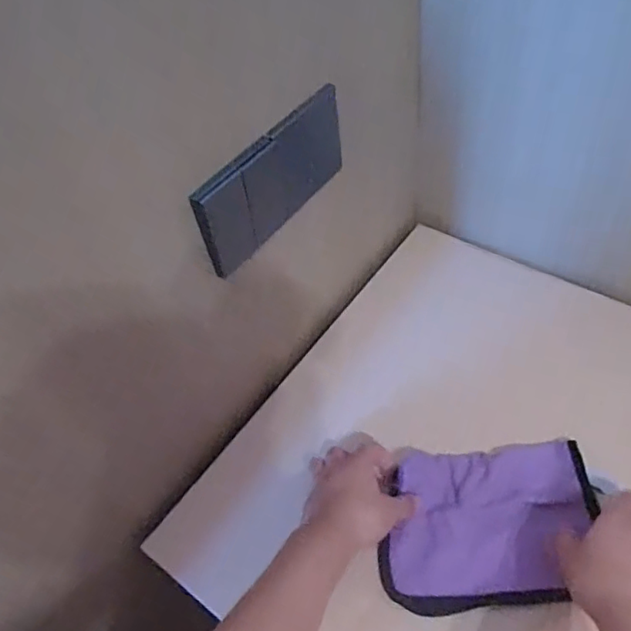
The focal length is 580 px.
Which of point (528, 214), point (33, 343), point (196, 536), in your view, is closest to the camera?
point (33, 343)

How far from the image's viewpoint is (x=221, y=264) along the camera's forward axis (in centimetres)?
46.8

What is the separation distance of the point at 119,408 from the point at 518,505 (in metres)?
0.356

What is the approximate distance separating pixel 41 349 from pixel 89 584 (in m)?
0.248

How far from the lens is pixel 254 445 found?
592 mm

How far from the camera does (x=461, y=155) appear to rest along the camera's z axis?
66.9 cm

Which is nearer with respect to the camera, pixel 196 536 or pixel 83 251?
pixel 83 251

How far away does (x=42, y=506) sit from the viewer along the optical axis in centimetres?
44.5

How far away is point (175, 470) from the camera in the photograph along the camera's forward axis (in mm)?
551

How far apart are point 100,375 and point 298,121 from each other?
0.253 metres

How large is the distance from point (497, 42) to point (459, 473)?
1.395 ft

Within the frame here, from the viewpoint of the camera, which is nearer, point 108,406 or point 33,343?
point 33,343

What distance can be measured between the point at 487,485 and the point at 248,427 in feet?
0.794

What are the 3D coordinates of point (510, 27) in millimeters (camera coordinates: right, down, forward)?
(191, -283, 569)

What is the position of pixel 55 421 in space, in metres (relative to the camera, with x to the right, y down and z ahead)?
(-0.190, 0.078, 0.424)

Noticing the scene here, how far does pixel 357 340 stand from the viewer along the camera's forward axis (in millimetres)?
656

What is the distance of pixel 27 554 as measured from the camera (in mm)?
448

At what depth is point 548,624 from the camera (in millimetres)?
459

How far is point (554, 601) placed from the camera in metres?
0.464

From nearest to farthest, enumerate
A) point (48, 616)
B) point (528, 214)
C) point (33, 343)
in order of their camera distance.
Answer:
1. point (33, 343)
2. point (48, 616)
3. point (528, 214)

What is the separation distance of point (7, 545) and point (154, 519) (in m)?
0.141

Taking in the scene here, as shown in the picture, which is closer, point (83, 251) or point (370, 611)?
point (83, 251)

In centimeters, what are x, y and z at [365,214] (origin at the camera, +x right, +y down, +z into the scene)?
(5.6, -11.4, 65.2)
